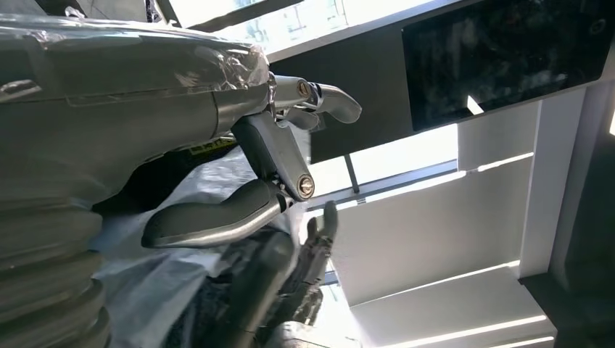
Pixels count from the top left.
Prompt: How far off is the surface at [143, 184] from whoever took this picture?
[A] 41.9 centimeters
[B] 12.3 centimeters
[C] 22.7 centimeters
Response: A

